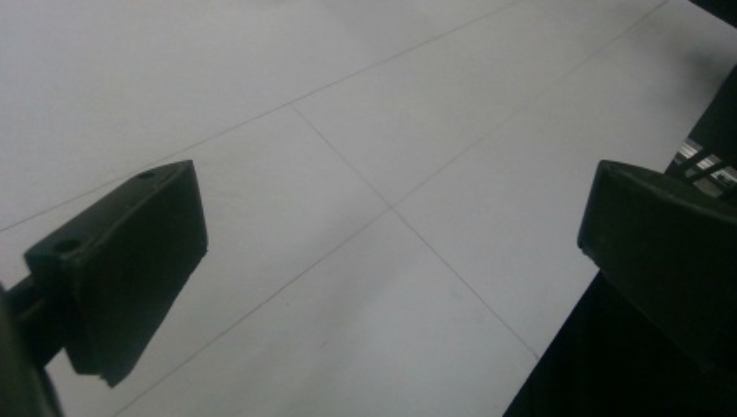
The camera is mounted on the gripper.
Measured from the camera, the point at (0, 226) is 16.0 cm away.
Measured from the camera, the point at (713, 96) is 37.5 cm away.
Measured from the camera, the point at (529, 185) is 25.0 cm away.
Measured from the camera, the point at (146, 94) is 21.4 cm away.
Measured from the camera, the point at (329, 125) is 23.4 cm away.
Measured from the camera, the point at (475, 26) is 33.6 cm away.
